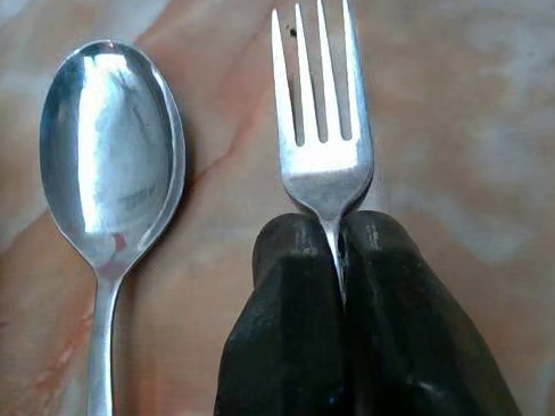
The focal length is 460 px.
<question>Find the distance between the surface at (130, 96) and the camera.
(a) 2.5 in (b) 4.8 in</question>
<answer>b</answer>
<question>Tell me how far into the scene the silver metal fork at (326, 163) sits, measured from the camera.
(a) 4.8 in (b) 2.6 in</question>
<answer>a</answer>
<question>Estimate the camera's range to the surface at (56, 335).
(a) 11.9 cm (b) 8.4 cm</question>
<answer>a</answer>
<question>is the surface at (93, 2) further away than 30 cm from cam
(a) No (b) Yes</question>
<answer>a</answer>
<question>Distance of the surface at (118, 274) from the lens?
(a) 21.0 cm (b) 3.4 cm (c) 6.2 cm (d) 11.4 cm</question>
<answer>d</answer>
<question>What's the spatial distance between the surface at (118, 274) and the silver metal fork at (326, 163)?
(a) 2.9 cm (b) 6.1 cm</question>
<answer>b</answer>
